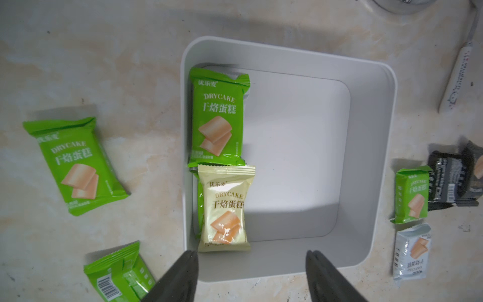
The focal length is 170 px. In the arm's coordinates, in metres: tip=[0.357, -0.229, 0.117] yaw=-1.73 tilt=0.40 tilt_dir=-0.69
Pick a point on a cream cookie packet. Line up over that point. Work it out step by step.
Cream cookie packet: pixel (225, 209)
Spot straight below the gripper: (230, 204)
Offset right in the image ≈ -0.004 m
Offset up in the image ≈ -0.005 m
Image right, in the arm's axes = (cos(yaw), sin(yaw)) = (cos(-1.73), sin(-1.73)) = (-0.159, -0.987)
Image up, in the arm's axes = (-sin(yaw), cos(yaw)) = (0.987, -0.159)
Move = offset right × image right + offset up × image up = -0.004 × (-0.159, -0.987) + (-0.005) × (0.987, -0.159) = (-0.004, 0.005) m
Target = tip + move = (0.357, -0.229) + (-0.004, 0.005) = (0.353, -0.224) m
Distance to move = √((-0.004)² + 0.005²) = 0.006 m
Lined up to begin with (within 0.02 m)? 0.006 < 0.02, so yes
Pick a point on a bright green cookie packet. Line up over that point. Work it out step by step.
Bright green cookie packet: pixel (216, 117)
Spot straight below the gripper: (230, 204)
Offset right in the image ≈ -0.011 m
Offset up in the image ≈ 0.075 m
Image right, in the arm's axes = (cos(yaw), sin(yaw)) = (cos(-1.73), sin(-1.73)) = (-0.159, -0.987)
Image up, in the arm's axes = (-sin(yaw), cos(yaw)) = (0.987, -0.159)
Move = offset right × image right + offset up × image up = -0.011 × (-0.159, -0.987) + 0.075 × (0.987, -0.159) = (0.076, -0.001) m
Target = tip + move = (0.357, -0.229) + (0.076, -0.001) = (0.433, -0.230) m
Distance to move = √(0.076² + (-0.001)²) = 0.076 m
Lined up to begin with (within 0.02 m)? 0.076 ≥ 0.02, so no
